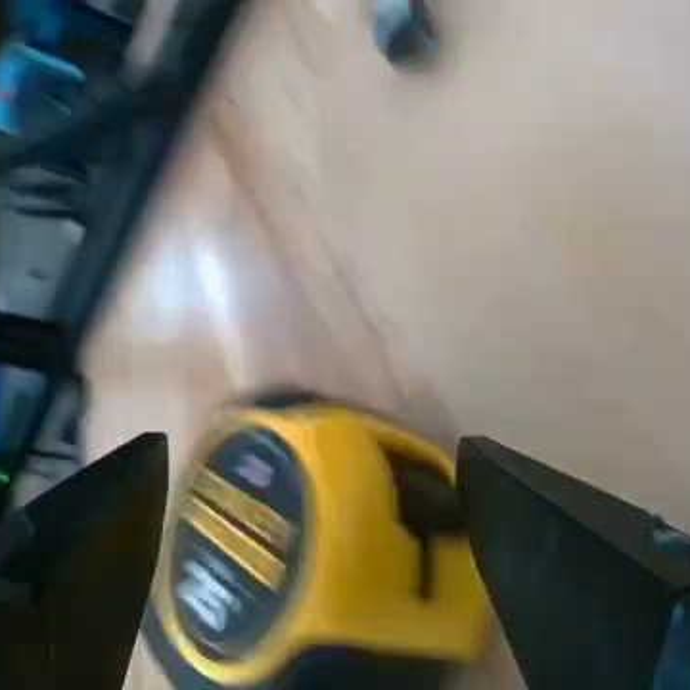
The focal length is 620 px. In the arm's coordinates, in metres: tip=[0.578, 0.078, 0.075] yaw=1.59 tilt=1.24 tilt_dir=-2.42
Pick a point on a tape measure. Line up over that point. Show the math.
Tape measure: pixel (321, 593)
Spot straight below the gripper: (560, 491)
Gap right in the picture ~ -0.016 m
Gap up in the picture ~ -0.022 m
Picture right, in the arm's axes = (cos(yaw), sin(yaw)) = (cos(1.59), sin(1.59)) = (-0.019, 1.000)
Picture up, in the arm's axes = (-sin(yaw), cos(yaw)) = (-1.000, -0.019)
Move = gap right * picture right + gap up * picture up = -0.016 * (-0.019, 1.000) + (-0.022) * (-1.000, -0.019) = (0.022, -0.016) m
Target = tip + move = (0.578, 0.078) + (0.022, -0.016) = (0.600, 0.062) m
Distance to move = sqrt(0.022**2 + (-0.016)**2) = 0.027 m
Lined up already (within 0.02 m)? 0.027 >= 0.02, so no
